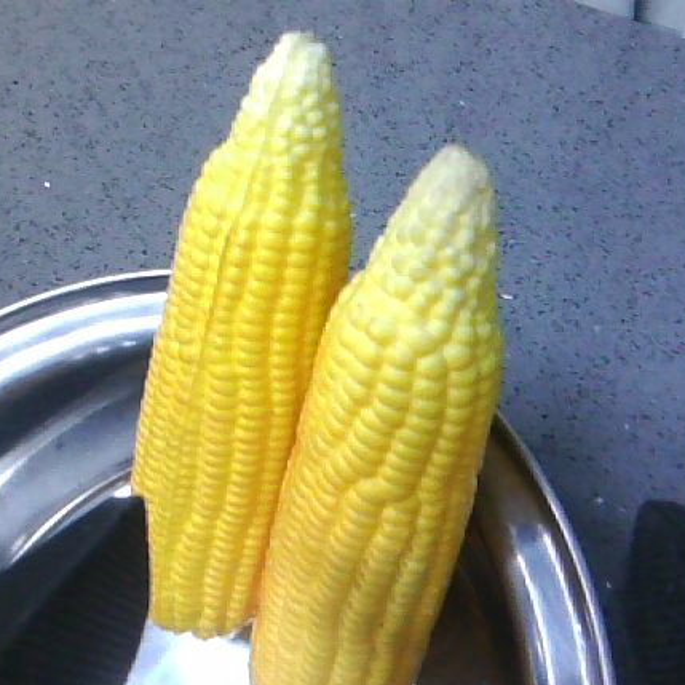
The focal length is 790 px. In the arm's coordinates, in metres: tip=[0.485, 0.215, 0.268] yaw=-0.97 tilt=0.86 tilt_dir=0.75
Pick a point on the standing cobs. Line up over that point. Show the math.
Standing cobs: at (380, 479)
Spot straight below the gripper: (462, 669)
Offset right in the image ≈ -0.010 m
Offset up in the image ≈ 0.028 m
Image right, in the arm's axes = (cos(yaw), sin(yaw)) = (cos(-0.97), sin(-0.97)) = (0.565, -0.825)
Image up, in the arm's axes = (-sin(yaw), cos(yaw)) = (0.825, 0.565)
Move = offset right × image right + offset up × image up = -0.010 × (0.565, -0.825) + 0.028 × (0.825, 0.565) = (0.017, 0.024) m
Target = tip + move = (0.485, 0.215) + (0.017, 0.024) = (0.502, 0.239) m
Length of the move = √(0.017² + 0.024²) = 0.029 m
Lined up to begin with (within 0.02 m)? 0.029 ≥ 0.02, so no
